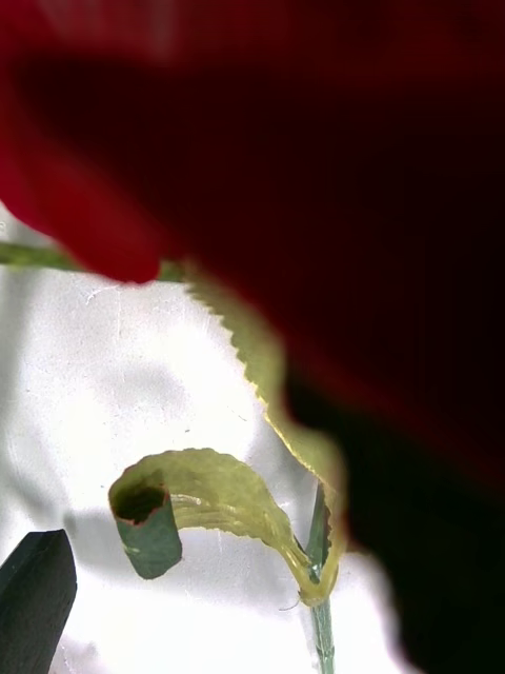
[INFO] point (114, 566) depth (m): 0.11
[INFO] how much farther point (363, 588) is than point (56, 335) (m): 0.02
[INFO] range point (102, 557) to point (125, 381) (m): 0.06
